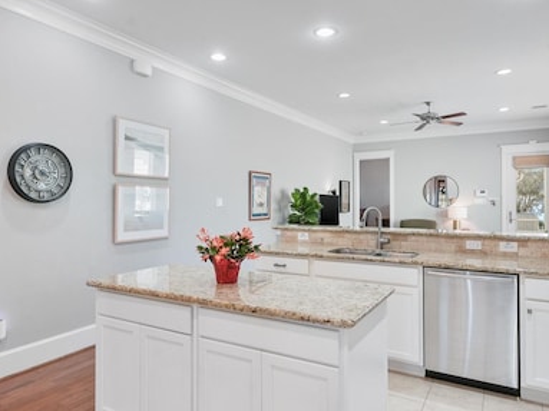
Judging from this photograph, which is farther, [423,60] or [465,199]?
[465,199]

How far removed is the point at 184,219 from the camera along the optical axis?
432 cm

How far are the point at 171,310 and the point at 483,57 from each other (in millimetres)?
3872

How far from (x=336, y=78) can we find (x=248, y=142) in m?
1.43

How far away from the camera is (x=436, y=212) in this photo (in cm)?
793

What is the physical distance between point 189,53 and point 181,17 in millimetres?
760

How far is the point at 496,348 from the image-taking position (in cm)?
270

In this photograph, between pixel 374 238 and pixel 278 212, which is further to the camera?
pixel 278 212

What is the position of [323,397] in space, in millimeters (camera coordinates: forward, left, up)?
(1534, -184, -731)

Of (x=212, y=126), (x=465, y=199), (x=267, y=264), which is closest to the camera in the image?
(x=267, y=264)

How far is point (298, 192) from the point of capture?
6123mm

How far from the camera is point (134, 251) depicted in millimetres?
3778

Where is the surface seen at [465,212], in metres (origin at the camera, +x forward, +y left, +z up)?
(7.42, -3.53, -0.13)

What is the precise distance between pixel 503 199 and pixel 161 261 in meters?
6.34

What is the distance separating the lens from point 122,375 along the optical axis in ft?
6.76

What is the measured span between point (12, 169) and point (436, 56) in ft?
12.6

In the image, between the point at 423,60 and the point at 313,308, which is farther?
the point at 423,60

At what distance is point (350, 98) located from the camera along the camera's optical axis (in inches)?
219

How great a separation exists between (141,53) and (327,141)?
448cm

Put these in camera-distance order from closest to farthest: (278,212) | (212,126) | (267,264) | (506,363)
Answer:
(506,363), (267,264), (212,126), (278,212)

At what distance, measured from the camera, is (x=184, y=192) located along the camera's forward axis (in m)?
4.32

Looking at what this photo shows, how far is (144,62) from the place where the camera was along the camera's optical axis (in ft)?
12.5

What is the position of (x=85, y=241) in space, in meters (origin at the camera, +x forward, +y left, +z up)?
(3.37, 1.59, -0.30)
